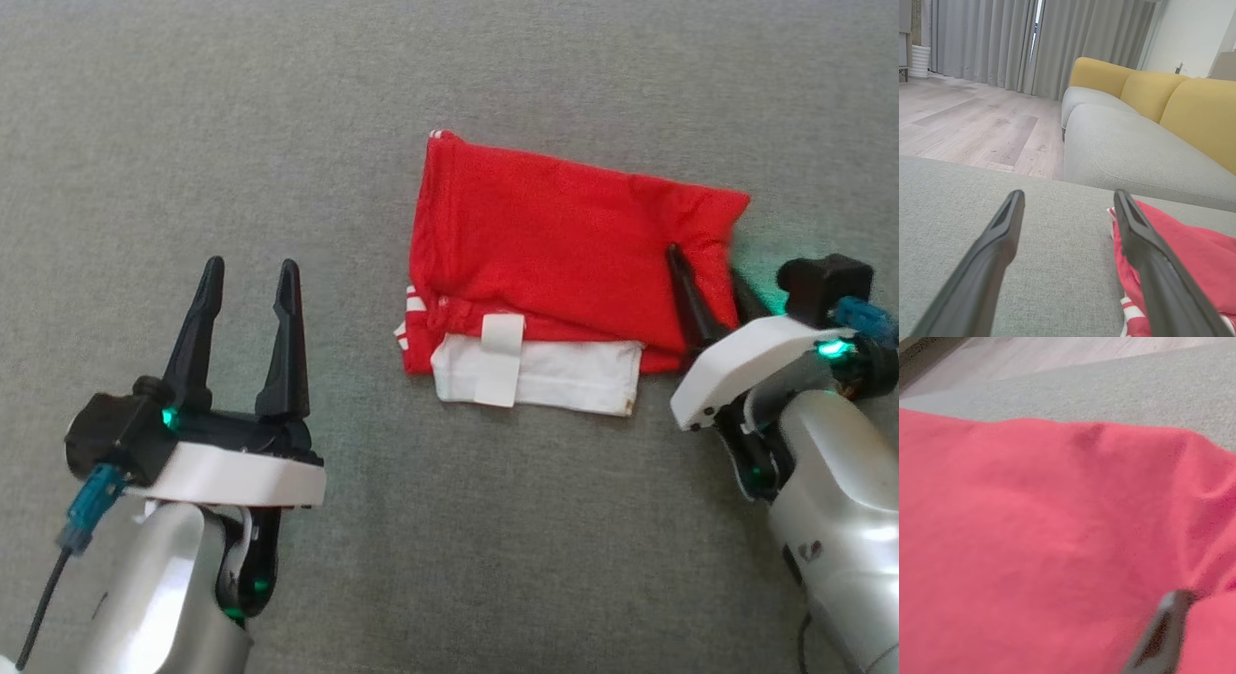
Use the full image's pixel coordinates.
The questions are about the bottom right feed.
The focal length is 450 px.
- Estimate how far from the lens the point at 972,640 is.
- 102 millimeters
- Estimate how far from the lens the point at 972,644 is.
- 101 millimeters
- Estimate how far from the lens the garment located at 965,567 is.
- 115 millimeters
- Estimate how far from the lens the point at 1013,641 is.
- 99 millimeters
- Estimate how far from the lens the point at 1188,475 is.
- 110 millimeters
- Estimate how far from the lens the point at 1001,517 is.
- 122 millimeters
